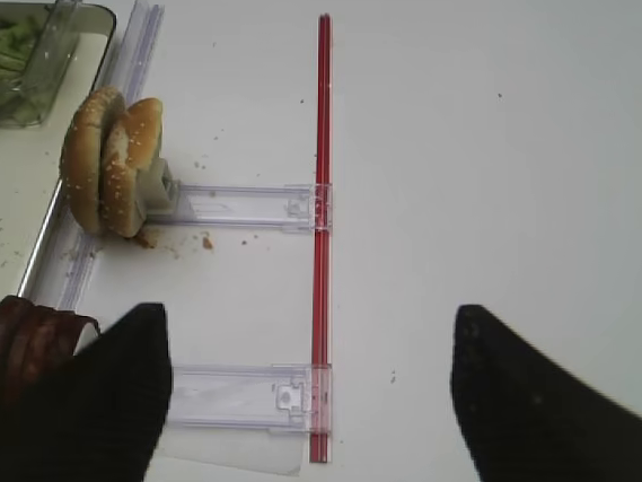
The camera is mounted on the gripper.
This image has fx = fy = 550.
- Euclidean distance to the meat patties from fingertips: 21.7 cm.
